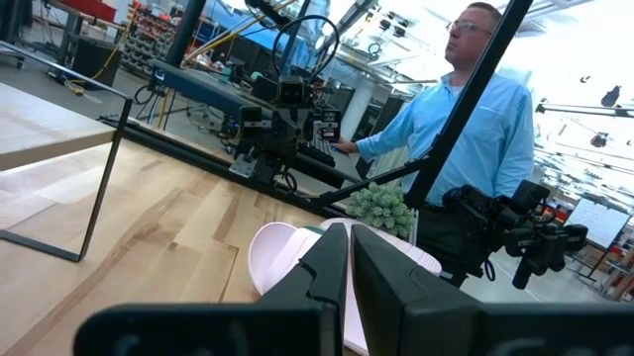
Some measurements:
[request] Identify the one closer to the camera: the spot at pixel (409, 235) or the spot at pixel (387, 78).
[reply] The spot at pixel (409, 235)
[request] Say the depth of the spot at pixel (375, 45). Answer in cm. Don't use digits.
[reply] Four hundred sixty-one centimetres
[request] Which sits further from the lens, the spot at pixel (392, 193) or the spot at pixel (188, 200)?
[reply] The spot at pixel (392, 193)
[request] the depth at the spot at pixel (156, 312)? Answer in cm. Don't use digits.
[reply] Three centimetres
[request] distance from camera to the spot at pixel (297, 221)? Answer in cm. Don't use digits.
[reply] Sixty-seven centimetres
